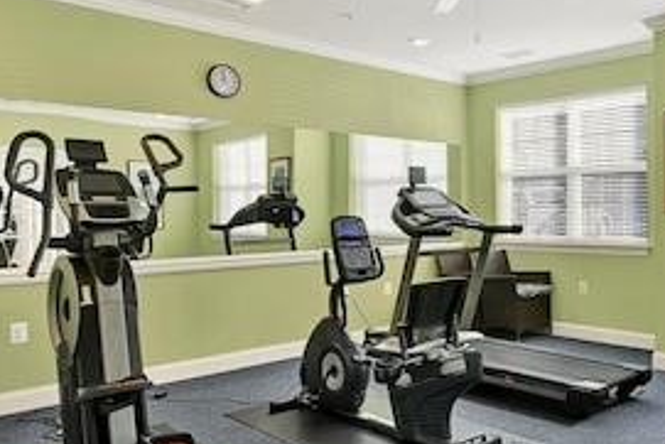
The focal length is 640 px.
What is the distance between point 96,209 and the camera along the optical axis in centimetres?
334

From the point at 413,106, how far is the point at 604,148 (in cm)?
195

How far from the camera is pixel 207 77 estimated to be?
208 inches

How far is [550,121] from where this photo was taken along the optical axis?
20.2 ft

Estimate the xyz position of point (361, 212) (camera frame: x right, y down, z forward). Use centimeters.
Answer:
(34, -10, 626)

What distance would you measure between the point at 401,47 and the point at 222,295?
2567 millimetres

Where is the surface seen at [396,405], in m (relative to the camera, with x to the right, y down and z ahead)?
(0.35, 0.94, 3.34)

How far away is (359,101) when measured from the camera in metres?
6.03

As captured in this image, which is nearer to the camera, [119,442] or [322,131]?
[119,442]

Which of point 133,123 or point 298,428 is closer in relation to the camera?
point 298,428

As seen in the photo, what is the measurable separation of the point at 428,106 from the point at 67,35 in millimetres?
3194

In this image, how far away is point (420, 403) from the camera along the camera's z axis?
3.34 meters

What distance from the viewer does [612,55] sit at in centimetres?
548

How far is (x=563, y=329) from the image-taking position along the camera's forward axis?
594cm

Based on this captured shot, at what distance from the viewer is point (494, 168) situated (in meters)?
6.61

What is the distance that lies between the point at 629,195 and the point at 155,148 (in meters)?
3.93

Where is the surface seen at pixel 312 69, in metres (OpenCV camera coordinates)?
(-0.10, -1.31, 5.77)

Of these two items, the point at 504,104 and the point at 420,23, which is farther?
the point at 504,104

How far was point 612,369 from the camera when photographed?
4.00 m

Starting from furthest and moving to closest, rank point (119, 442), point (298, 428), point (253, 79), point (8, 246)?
point (253, 79) → point (8, 246) → point (298, 428) → point (119, 442)

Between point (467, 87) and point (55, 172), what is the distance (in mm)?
4473

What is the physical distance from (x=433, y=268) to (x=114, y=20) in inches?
136

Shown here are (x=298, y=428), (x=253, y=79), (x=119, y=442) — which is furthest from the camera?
(x=253, y=79)
